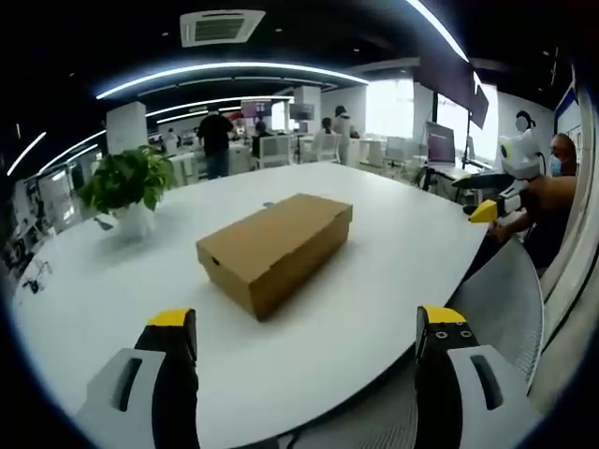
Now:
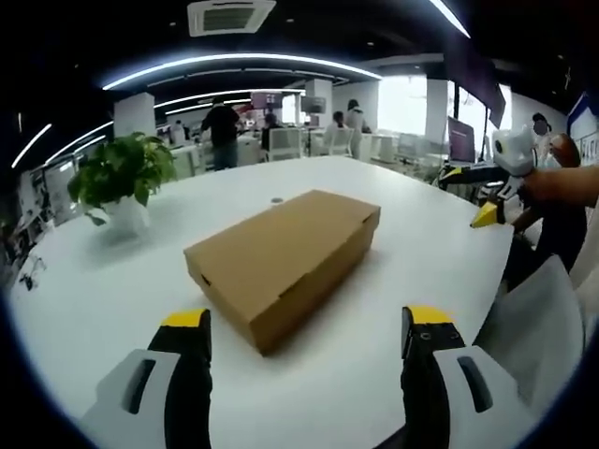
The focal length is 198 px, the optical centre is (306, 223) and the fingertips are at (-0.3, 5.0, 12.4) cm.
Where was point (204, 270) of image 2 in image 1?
[213, 254]
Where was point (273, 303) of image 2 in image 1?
[266, 271]
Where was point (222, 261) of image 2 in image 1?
[227, 247]
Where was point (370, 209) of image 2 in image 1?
[343, 206]
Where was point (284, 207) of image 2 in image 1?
[273, 208]
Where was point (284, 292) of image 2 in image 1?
[274, 264]
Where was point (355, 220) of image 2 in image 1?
[329, 215]
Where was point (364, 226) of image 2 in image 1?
[337, 220]
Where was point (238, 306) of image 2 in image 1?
[240, 274]
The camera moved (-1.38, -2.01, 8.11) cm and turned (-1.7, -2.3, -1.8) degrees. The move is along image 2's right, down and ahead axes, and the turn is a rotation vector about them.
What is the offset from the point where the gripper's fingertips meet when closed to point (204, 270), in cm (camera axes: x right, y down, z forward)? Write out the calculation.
In image 1: (213, 254)
Lens distortion: too large to triangulate
Depth: about 20.2 cm
Right of the camera: about -11.8 cm
Down from the camera: about 5.5 cm
From the fingertips = (right, down, depth) - fingertips = (-11.8, 5.5, 20.2) - (-0.3, 5.0, 12.4) = (-11.5, 0.5, 7.8) cm
Between the fingers? no
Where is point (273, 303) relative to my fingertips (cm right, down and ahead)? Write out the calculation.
In image 1: (266, 271)
Lens distortion: too large to triangulate
Depth: about 17.2 cm
Right of the camera: about -3.1 cm
Down from the camera: about 7.5 cm
From the fingertips = (right, down, depth) - fingertips = (-3.1, 7.5, 17.2) - (-0.3, 5.0, 12.4) = (-2.8, 2.5, 4.8) cm
Between the fingers? no
